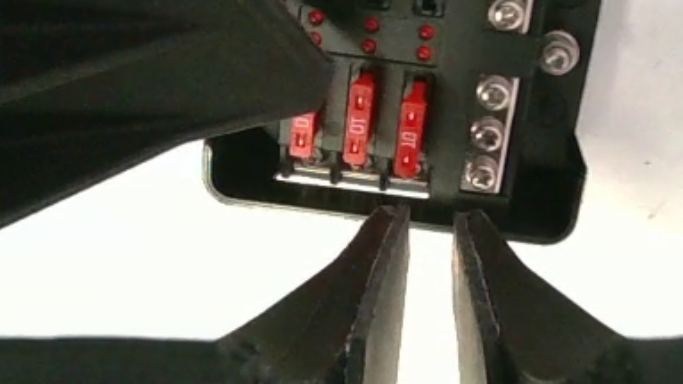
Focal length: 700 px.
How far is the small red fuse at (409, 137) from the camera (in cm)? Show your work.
True size ≈ 2.4 cm
Edge pixels: (405, 178), (417, 80)
Size in the image = √((417 - 405)² + (178 - 80)²) = 99 px
Distance from the camera = focal length · true size / size in the image = 700 · 2.4 / 99 = 17.0 cm
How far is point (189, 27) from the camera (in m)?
0.105
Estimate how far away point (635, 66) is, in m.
0.190
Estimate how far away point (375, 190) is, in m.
0.174
